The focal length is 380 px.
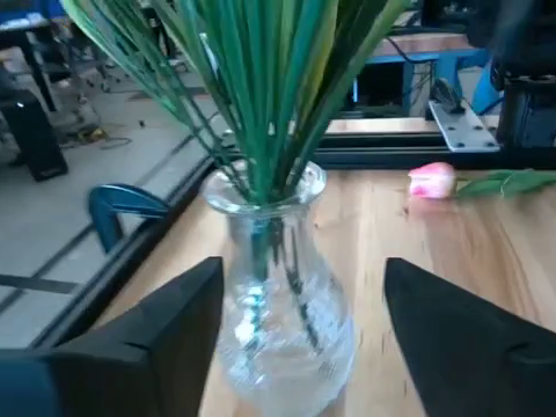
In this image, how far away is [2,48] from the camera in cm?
328.5

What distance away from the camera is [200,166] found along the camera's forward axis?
466 mm

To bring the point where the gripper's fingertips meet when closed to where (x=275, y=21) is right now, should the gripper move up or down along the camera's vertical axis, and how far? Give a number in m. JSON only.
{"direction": "up", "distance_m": 0.075}

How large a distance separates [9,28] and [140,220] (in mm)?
4052

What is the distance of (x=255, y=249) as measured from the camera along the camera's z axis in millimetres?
147

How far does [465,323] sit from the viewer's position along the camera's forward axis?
0.228 ft

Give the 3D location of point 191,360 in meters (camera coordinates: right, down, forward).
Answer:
(-0.018, 0.031, 0.076)

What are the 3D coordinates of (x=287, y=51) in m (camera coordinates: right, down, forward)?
(0.003, -0.048, 0.115)

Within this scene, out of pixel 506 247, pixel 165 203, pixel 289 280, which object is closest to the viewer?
pixel 289 280

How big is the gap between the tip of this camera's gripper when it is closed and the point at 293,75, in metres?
0.063

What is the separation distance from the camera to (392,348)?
23.2 centimetres

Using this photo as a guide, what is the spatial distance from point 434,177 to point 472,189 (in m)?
0.043

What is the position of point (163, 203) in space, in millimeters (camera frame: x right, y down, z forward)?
(-114, -5, 373)

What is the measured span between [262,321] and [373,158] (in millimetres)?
323

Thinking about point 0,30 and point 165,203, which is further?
point 0,30

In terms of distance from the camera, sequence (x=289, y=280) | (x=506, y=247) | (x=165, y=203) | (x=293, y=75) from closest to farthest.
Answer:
1. (x=293, y=75)
2. (x=289, y=280)
3. (x=506, y=247)
4. (x=165, y=203)

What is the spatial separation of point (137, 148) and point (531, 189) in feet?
10.431

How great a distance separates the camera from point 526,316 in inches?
9.46

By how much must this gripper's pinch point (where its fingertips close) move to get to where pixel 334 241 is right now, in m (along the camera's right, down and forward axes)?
(0.040, 0.009, 0.221)

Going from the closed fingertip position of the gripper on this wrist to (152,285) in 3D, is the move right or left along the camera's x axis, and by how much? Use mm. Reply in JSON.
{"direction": "left", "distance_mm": 113}

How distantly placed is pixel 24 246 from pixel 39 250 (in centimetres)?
14.6

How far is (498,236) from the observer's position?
1.022 ft

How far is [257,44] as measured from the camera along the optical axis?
11.4 centimetres

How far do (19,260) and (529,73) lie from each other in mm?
2301

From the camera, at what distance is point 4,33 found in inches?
128.83

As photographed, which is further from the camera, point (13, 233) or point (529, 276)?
point (13, 233)

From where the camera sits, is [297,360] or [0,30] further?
[0,30]
